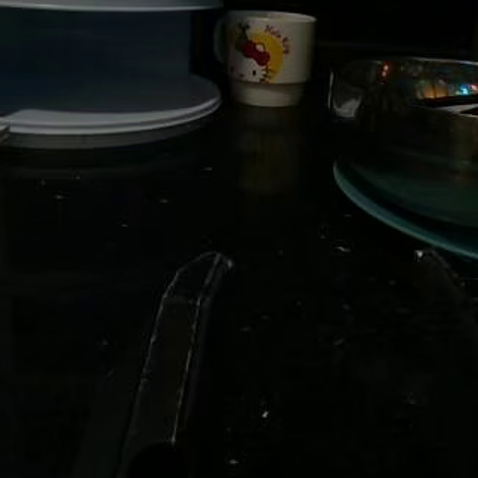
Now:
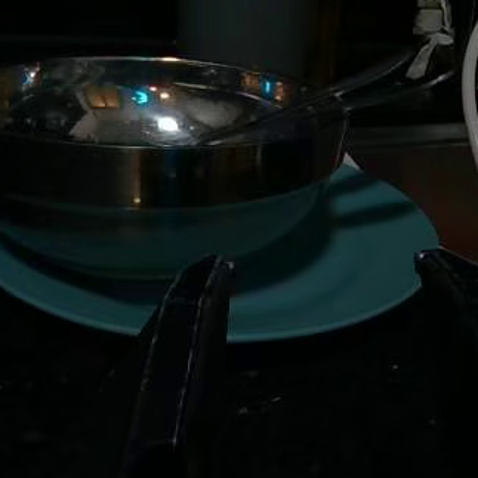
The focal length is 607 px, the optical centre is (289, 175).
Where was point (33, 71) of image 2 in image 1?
[383, 64]
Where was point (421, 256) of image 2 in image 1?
on the gripper
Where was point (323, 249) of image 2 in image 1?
out of view
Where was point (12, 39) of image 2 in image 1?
[330, 45]
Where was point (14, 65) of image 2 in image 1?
[370, 59]
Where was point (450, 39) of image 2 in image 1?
out of view
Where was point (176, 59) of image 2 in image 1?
out of view
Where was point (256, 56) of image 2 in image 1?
out of view
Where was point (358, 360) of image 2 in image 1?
out of view
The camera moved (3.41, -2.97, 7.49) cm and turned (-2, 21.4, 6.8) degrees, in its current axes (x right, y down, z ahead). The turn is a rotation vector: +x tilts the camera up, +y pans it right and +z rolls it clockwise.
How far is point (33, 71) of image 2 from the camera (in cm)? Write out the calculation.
In image 1: (383, 64)
Lens distortion: small
Without the rotation = (383, 64) rotated by (2, -21.4, -6.8) degrees = (138, 43)
Disparity in x = 138 − 33 = 105 px
Pixels from centre = 138 − 289 = -151 px
Depth = (focal length × move right − pixels from centre × move ahead) ÷ disparity = (607 × 3.41 − (-151) × 7.49) ÷ 105 = (2069.87 − (-1130.99)) ÷ 105 = 3200.86 ÷ 105 = 30.5 cm
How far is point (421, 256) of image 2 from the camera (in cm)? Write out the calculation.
In image 1: it moves with the camera, so can't triangulate
Depth by eye ≈ 10.8 cm
